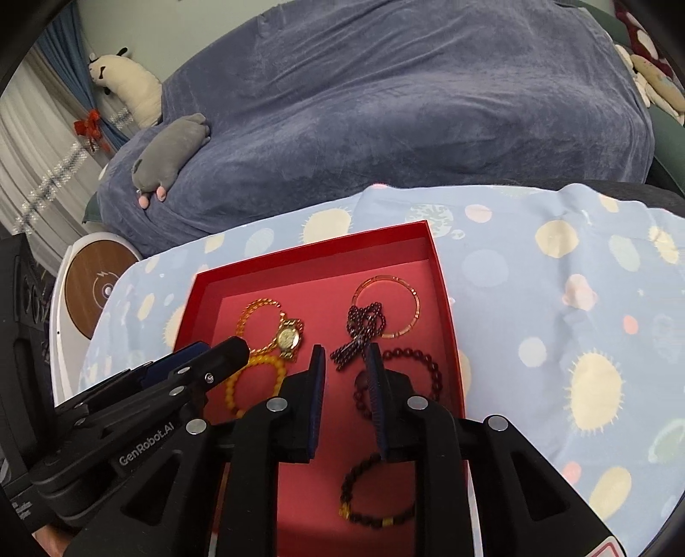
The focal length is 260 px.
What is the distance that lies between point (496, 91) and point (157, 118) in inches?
65.92

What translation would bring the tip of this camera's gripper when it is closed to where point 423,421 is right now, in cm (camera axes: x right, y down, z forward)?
(2.2, 0.2, -6.1)

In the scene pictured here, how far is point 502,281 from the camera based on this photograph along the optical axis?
0.648ft

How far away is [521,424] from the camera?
0.135 m

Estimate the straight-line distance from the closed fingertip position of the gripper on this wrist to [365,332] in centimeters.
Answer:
8.3

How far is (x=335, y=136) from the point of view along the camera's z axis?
0.618 metres

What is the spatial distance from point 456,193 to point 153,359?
0.443 metres

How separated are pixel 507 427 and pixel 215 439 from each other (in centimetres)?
8.9

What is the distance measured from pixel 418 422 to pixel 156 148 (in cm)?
122.0

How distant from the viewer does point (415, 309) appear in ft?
0.693

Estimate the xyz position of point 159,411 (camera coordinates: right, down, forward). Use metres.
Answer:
(-0.062, 0.041, 0.066)

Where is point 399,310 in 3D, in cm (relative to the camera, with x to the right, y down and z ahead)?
(4.6, 1.8, 21.5)

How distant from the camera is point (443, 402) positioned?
163 mm

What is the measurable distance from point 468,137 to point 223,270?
0.644 metres

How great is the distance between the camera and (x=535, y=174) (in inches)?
22.01

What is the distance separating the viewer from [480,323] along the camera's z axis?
187 millimetres

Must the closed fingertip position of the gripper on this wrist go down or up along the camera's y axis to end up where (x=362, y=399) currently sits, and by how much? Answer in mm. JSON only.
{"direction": "down", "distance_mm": 46}

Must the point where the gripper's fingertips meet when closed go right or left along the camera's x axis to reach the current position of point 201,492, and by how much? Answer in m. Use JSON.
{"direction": "left", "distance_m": 0.038}

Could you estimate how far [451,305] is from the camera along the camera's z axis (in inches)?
8.02

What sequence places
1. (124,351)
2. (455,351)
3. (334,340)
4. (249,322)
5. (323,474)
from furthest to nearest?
(124,351) → (249,322) → (334,340) → (323,474) → (455,351)

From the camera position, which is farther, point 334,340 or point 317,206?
point 317,206

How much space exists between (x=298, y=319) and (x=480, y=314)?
15.6cm

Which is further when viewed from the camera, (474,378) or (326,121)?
(326,121)

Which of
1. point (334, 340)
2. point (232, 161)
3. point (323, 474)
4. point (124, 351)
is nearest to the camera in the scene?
point (323, 474)

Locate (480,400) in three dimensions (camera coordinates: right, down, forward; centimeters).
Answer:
(9.5, 7.8, 15.7)

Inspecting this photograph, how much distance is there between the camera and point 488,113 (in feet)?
1.612
